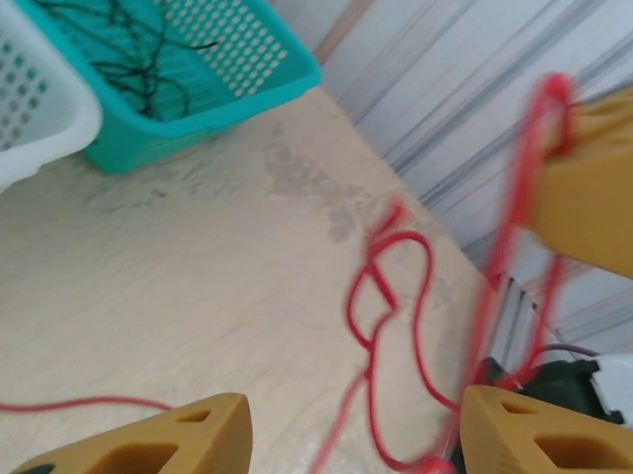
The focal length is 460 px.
jaws-to-white basket at (41,114) translation (centimetres) = left by 19.8; up by 2.0; forward by 22.2
